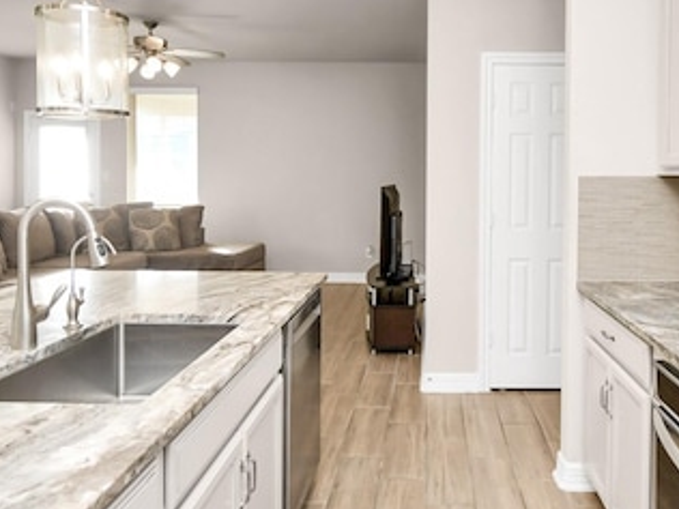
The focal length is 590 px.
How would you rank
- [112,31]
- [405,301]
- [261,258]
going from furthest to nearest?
[261,258] > [405,301] > [112,31]

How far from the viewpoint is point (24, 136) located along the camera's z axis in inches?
304

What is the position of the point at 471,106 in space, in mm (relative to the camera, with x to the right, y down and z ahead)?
(824, -918, 3470)

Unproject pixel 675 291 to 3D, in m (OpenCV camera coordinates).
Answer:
(1.33, 0.14, 2.18)

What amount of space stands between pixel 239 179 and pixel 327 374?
158 inches

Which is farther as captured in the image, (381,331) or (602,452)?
(381,331)

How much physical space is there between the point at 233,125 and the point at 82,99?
5476mm

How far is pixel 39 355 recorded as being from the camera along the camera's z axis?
1.60 metres

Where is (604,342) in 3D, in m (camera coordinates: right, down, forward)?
(0.98, 0.32, 2.10)

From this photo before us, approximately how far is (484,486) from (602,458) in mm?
612

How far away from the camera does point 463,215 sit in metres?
3.58

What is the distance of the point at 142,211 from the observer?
21.9ft

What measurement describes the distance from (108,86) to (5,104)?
21.0ft

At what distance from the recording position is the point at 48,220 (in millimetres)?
6296

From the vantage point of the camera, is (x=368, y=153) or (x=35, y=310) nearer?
(x=35, y=310)

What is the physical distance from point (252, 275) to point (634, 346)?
1.57 meters

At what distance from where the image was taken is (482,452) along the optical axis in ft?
9.59

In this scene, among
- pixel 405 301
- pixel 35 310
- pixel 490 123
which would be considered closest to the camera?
pixel 35 310

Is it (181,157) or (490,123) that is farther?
(181,157)

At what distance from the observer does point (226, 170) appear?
24.8 ft

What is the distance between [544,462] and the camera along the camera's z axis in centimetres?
277

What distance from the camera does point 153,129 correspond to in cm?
768

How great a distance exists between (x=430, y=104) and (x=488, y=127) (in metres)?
0.39
